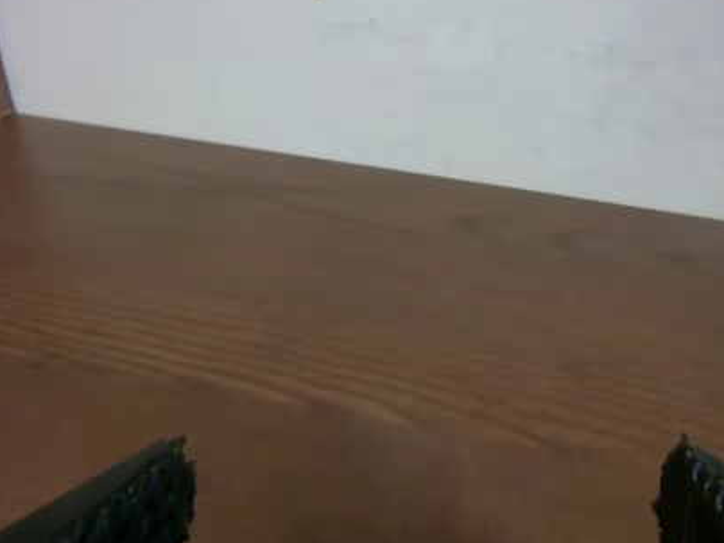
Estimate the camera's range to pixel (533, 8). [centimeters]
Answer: 51.1 cm
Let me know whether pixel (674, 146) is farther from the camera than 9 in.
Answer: Yes
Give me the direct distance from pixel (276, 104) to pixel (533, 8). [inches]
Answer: 10.8 in
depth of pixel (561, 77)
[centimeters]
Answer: 53.6 cm
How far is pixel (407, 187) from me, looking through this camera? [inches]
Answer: 23.3 in
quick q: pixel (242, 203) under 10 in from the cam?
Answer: No
